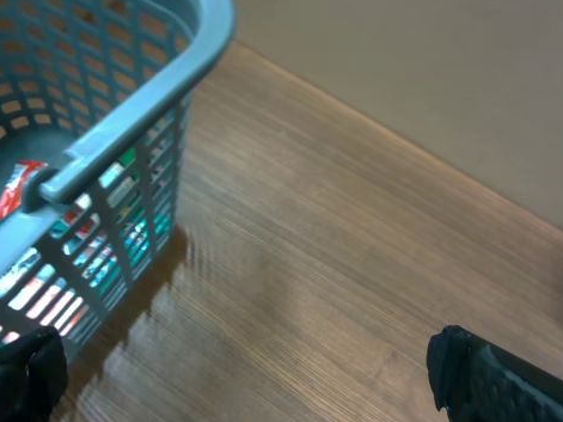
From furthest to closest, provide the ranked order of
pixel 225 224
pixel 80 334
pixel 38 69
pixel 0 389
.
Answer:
pixel 225 224 > pixel 38 69 > pixel 80 334 > pixel 0 389

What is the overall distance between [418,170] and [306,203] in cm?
17.8

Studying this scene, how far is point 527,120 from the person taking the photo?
0.471 metres

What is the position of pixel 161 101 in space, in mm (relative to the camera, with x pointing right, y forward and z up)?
(-57, 180, 52)

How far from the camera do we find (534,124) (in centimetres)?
47.0

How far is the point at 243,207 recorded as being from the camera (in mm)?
485

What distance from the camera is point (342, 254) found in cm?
47.6

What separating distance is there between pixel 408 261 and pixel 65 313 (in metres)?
0.379

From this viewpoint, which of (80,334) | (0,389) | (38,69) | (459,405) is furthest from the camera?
(38,69)

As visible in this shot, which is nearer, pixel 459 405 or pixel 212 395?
pixel 459 405

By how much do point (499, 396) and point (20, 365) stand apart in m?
0.095

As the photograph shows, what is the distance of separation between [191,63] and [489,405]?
0.185m

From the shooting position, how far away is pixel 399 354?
42.6 cm

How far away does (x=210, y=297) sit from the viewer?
421 mm

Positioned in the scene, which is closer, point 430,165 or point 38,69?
point 38,69

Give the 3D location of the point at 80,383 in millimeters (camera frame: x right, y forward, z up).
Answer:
(-193, 357, -165)

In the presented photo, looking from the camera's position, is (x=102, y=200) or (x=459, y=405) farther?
(x=102, y=200)

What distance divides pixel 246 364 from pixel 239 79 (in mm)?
413

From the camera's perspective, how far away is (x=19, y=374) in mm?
74

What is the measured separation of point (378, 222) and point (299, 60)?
27.5 centimetres

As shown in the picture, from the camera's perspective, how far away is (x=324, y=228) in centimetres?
48.9

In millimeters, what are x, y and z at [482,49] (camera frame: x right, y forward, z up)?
(221, 442, 178)

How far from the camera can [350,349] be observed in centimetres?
42.0
